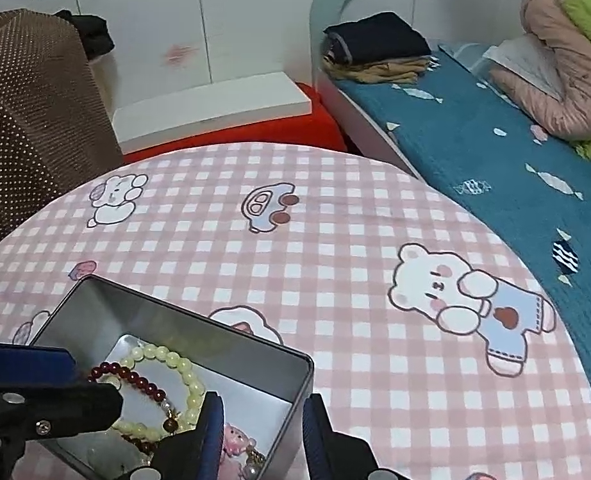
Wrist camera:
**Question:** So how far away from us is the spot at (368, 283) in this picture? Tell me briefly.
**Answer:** The spot at (368, 283) lies at roughly 281mm from the camera.

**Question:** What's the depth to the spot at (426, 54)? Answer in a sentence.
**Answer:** Along the camera's viewing axis, the spot at (426, 54) is 1193mm out.

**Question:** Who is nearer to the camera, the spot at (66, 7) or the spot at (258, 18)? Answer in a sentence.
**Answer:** Between the spot at (66, 7) and the spot at (258, 18), the one that comes first in depth is the spot at (66, 7).

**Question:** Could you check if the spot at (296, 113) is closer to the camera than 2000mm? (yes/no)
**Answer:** yes

